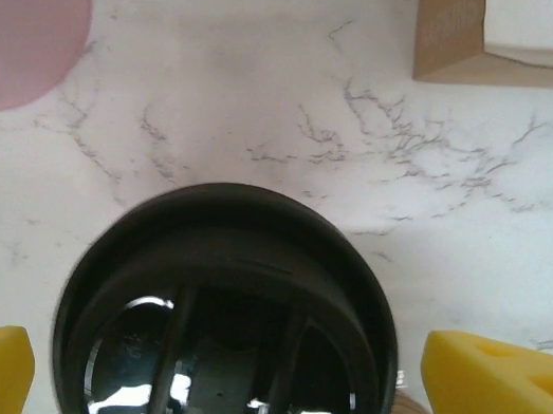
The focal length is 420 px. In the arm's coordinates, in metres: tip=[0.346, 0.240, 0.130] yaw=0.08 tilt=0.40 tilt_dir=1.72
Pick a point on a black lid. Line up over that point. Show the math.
Black lid: at (225, 302)
Spot straight below the gripper: (227, 347)
Gap right in the picture ≈ 0.000 m
Gap up in the picture ≈ 0.012 m
Picture right, in the arm's axes = (cos(yaw), sin(yaw)) = (cos(0.08), sin(0.08)) = (0.997, 0.080)
Picture up, in the arm's axes = (-sin(yaw), cos(yaw)) = (-0.080, 0.997)
Move = gap right × picture right + gap up × picture up = 0.000 × (0.997, 0.080) + 0.012 × (-0.080, 0.997) = (-0.001, 0.012) m
Goal = tip + move = (0.346, 0.240) + (-0.001, 0.012) = (0.345, 0.252) m
Length of the move = √((-0.001)² + 0.012²) = 0.012 m
Lined up before the move (within 0.02 m)? 0.012 < 0.02, so yes
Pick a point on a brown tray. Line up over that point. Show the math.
Brown tray: at (449, 6)
Spot straight below the gripper: (227, 347)
Gap right in the picture ≈ 0.090 m
Gap up in the picture ≈ 0.107 m
Picture right, in the arm's axes = (cos(yaw), sin(yaw)) = (cos(0.08), sin(0.08)) = (0.997, 0.080)
Picture up, in the arm's axes = (-sin(yaw), cos(yaw)) = (-0.080, 0.997)
Move = gap right × picture right + gap up × picture up = 0.090 × (0.997, 0.080) + 0.107 × (-0.080, 0.997) = (0.081, 0.114) m
Goal = tip + move = (0.346, 0.240) + (0.081, 0.114) = (0.427, 0.354) m
Length of the move = √(0.081² + 0.114²) = 0.140 m
Lined up before the move (within 0.02 m)? 0.140 ≥ 0.02, so no
